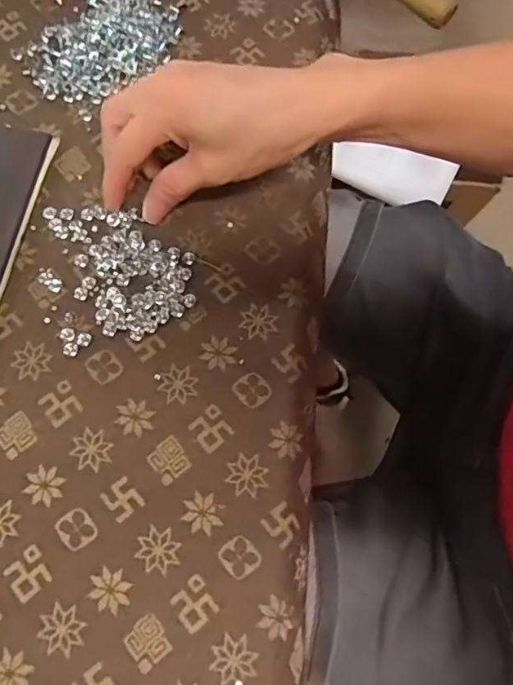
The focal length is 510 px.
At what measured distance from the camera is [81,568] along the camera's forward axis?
0.295 meters

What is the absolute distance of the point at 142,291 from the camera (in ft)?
1.088

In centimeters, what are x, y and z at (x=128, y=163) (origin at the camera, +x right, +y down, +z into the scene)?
(-7.9, -11.1, 30.3)

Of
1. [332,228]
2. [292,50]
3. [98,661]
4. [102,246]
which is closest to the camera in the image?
[98,661]

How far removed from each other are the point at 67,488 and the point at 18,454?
36mm

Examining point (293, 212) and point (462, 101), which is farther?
point (293, 212)

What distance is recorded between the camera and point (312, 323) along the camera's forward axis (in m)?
0.354

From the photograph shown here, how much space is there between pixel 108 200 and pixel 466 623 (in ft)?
1.321

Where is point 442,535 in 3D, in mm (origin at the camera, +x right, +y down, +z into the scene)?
(150, 154, 433)

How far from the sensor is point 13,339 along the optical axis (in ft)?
1.056

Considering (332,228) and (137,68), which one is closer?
(137,68)

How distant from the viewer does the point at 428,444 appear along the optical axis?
17.73 inches

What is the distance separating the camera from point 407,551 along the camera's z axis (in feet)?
1.405

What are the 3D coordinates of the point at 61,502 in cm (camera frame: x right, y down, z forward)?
(-11.4, 9.2, 30.2)

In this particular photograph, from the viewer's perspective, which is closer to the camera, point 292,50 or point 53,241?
point 53,241

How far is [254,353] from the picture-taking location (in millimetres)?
326

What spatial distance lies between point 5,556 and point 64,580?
3.6 cm

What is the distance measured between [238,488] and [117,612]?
0.092 meters

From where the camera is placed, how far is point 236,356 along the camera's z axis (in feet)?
1.066

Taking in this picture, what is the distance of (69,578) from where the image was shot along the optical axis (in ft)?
0.962

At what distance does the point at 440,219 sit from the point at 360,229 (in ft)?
0.306

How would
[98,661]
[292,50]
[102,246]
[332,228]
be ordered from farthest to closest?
[332,228] > [292,50] > [102,246] > [98,661]

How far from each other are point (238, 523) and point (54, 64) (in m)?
0.350
